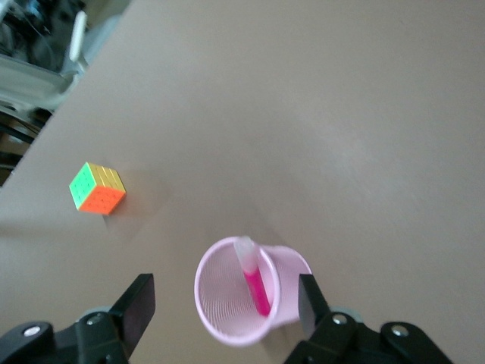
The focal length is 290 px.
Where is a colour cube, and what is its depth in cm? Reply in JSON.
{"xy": [96, 189], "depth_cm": 48.2}
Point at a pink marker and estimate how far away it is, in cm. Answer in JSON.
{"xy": [246, 248], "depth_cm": 25.5}
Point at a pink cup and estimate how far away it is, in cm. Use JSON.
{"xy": [226, 309], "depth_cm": 30.4}
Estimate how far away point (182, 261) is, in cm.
42.4
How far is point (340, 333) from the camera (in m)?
0.100
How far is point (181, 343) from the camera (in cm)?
39.4
